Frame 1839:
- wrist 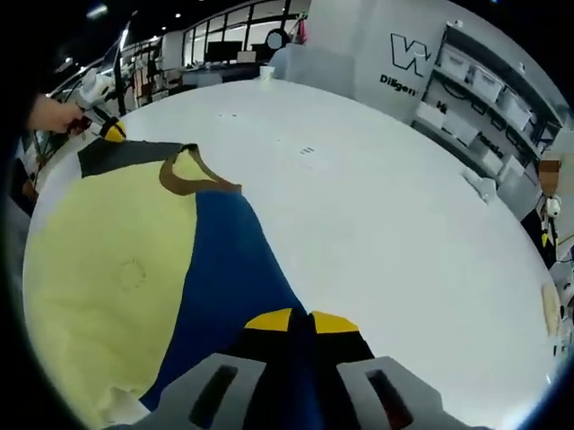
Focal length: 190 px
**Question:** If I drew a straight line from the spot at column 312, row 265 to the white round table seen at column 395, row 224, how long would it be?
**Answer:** 11.5 cm

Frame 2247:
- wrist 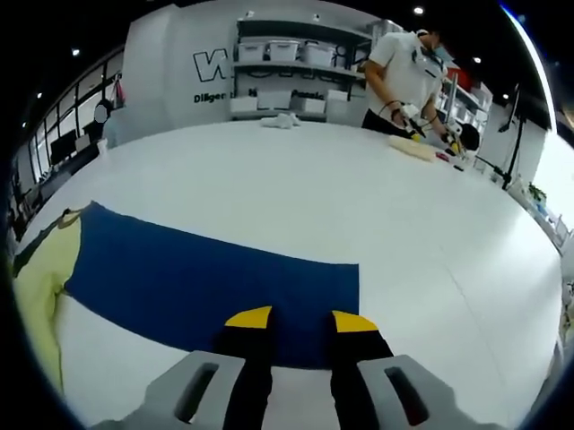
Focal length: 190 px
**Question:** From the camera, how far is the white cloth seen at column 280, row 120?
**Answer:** 62.2 cm

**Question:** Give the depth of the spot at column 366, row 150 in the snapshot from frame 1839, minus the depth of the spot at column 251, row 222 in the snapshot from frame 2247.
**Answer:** 10.9 cm

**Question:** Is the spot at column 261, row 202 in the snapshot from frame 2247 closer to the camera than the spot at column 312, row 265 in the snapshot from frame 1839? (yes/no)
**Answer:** No

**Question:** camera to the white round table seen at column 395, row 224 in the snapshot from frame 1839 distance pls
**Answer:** 19.6 cm

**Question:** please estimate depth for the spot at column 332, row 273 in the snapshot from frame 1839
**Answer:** 14.8 cm

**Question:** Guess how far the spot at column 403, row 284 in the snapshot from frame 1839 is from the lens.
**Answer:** 14.8 cm

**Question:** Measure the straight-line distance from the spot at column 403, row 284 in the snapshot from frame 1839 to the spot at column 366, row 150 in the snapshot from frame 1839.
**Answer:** 24.9 cm

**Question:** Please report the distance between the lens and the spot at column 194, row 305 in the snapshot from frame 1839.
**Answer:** 10.6 cm

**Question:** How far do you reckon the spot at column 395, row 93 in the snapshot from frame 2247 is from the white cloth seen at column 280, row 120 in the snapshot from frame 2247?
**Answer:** 67.5 cm

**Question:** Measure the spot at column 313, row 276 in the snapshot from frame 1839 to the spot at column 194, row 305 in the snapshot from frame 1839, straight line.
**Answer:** 9.1 cm

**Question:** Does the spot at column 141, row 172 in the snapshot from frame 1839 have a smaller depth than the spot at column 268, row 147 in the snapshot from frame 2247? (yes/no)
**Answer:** Yes

